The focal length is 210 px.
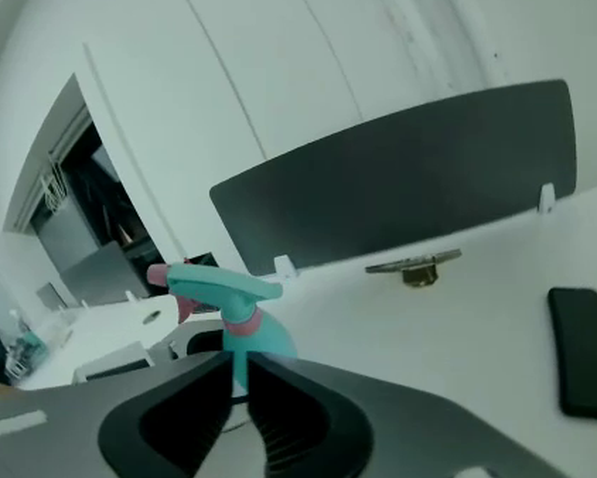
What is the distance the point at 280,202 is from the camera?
1.336ft

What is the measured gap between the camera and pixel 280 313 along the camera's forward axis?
37.8 centimetres

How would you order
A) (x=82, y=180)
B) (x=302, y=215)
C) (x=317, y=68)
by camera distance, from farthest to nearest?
(x=82, y=180) > (x=317, y=68) > (x=302, y=215)

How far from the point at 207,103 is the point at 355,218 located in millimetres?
543

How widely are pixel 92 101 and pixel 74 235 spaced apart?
4.360ft

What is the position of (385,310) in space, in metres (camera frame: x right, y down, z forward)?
(0.130, 0.103, 0.310)

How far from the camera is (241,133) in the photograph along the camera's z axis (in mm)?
581

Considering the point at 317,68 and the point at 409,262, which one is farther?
the point at 317,68

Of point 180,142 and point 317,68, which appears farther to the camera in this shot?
point 180,142

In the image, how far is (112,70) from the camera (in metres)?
0.47

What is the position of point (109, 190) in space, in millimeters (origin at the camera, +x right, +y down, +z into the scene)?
(-1309, -363, 1110)

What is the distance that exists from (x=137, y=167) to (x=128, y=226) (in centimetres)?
90.7

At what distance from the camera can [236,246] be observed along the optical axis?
1.517 ft

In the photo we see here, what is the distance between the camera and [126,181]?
0.63 m

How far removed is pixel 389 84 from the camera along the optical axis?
51.2 cm

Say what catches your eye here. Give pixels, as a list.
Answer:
- bottle [248,337]

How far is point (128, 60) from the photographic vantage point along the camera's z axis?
0.46 metres

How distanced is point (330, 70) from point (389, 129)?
0.33m
